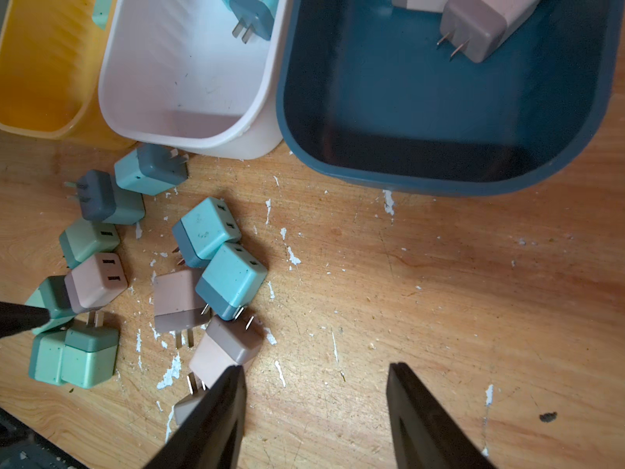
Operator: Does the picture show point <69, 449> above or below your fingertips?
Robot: below
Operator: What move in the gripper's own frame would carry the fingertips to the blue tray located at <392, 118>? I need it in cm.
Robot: 5.9 to the right / 6.8 up / 15.9 forward
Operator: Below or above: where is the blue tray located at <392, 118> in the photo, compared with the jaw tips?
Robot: above
